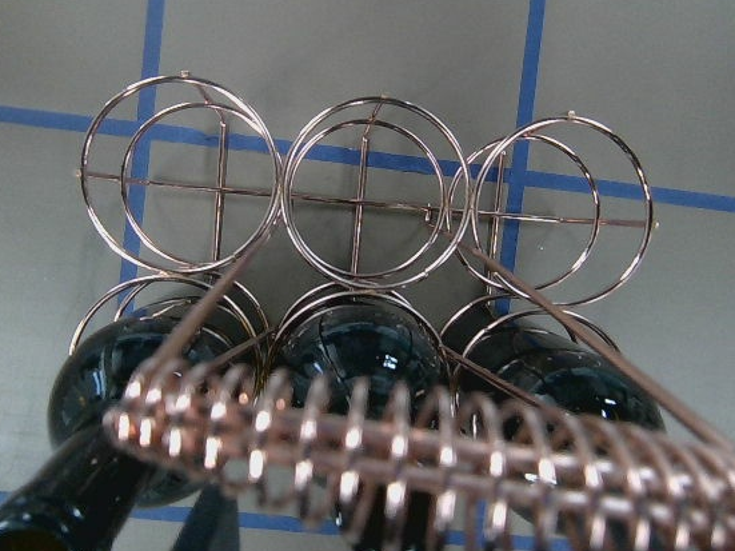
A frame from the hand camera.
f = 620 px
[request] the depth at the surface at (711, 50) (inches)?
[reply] 15.8 in
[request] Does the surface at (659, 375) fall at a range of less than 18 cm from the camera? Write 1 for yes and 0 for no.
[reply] 0
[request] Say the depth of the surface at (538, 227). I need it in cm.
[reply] 40.2 cm
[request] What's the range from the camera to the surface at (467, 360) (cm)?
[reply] 28.7 cm
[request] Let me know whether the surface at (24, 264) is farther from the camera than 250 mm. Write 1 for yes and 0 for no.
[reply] 1
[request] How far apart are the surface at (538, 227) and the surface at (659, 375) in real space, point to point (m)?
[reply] 0.130 m
